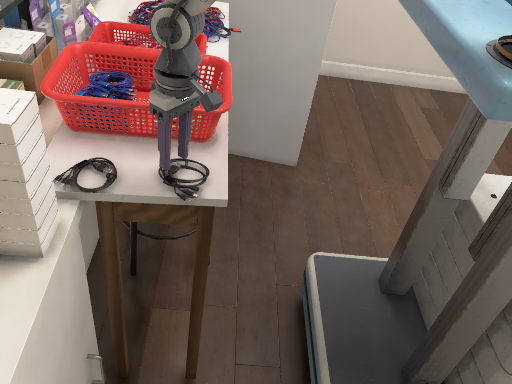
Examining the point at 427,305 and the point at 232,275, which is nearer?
the point at 427,305

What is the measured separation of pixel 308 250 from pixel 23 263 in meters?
1.244

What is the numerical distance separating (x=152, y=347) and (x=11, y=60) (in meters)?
0.895

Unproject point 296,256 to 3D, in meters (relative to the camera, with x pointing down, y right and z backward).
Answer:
(0.251, 0.158, -1.766)

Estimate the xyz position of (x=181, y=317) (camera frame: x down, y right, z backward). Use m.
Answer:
(0.412, -0.245, -1.490)

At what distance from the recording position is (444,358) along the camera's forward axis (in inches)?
42.18

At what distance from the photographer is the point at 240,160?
2.189m

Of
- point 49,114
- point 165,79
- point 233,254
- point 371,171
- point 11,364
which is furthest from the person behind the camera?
point 371,171

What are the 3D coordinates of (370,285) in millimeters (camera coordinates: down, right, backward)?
(292, 358, -1418)

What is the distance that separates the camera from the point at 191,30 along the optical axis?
2.085ft

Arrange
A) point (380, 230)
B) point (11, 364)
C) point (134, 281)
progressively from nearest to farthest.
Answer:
point (11, 364)
point (134, 281)
point (380, 230)

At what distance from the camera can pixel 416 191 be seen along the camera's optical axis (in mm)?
2199

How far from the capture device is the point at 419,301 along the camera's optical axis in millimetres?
1378

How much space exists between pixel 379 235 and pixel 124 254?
1041mm

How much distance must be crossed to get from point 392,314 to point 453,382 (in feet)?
0.808

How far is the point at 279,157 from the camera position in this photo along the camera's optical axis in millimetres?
2185

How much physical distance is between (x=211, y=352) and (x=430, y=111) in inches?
84.96

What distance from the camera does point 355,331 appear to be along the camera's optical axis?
128.1 centimetres

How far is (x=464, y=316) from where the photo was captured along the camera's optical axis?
96.1 centimetres

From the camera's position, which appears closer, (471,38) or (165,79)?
(471,38)

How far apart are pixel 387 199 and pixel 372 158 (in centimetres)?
32.1

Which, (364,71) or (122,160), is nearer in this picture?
(122,160)

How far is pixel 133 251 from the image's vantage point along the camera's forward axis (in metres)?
1.501
